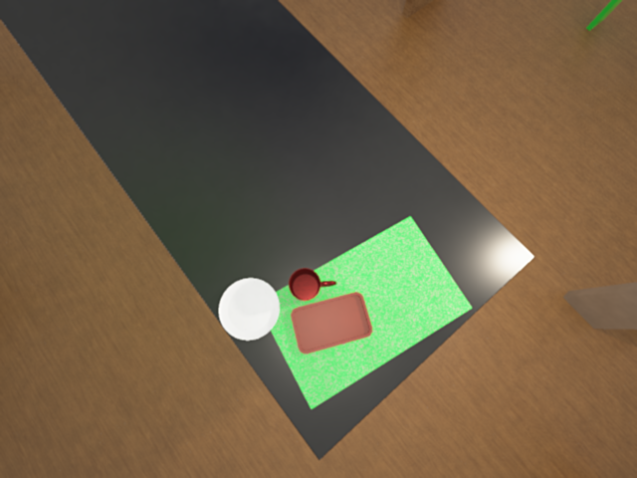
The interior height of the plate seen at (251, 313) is 0.01 meters.
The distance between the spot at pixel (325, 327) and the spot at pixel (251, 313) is 0.17 meters.
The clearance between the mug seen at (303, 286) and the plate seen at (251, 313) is 0.04 meters.
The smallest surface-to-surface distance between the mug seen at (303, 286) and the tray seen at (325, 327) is 0.01 meters.
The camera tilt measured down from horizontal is 75°.
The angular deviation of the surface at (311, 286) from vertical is 89°.
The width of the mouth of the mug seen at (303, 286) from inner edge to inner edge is 0.07 meters.
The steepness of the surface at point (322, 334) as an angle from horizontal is 0°.
